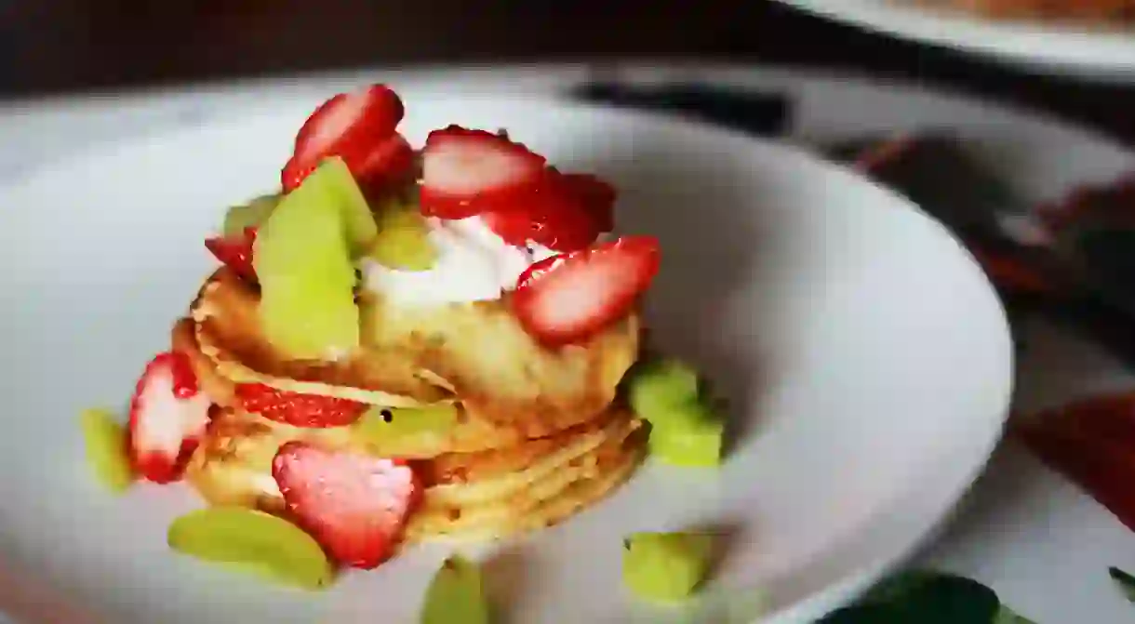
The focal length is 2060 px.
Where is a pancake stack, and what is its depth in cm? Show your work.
Position in the image: (407, 373)
Endpoints: (173, 346), (643, 438)
Apparent size = √((643 - 173)² + (438 - 346)²) = 479 px
Real size ≈ 9.8 cm
Depth = focal length × real size / apparent size = 2060 × 9.8 / 479 = 42.1 cm
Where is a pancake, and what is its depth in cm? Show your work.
Position in the image: (442, 474)
Endpoints: (190, 468), (639, 454)
Apparent size = √((639 - 190)² + (468 - 454)²) = 449 px
Real size ≈ 9.3 cm
Depth = focal length × real size / apparent size = 2060 × 9.3 / 449 = 42.7 cm
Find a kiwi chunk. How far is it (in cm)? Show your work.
Position in the image: (308, 272)
Endpoints: (303, 181), (313, 359)
Apparent size = √((313 - 303)² + (359 - 181)²) = 178 px
Real size ≈ 3.6 cm
Depth = focal length × real size / apparent size = 2060 × 3.6 / 178 = 41.7 cm
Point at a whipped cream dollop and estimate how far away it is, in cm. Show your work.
Position in the image: (455, 267)
Endpoints: (365, 285), (555, 251)
Apparent size = √((555 - 365)² + (285 - 251)²) = 193 px
Real size ≈ 4.0 cm
Depth = focal length × real size / apparent size = 2060 × 4.0 / 193 = 42.7 cm
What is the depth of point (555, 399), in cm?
41.9
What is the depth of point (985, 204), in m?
0.529
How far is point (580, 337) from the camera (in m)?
0.428
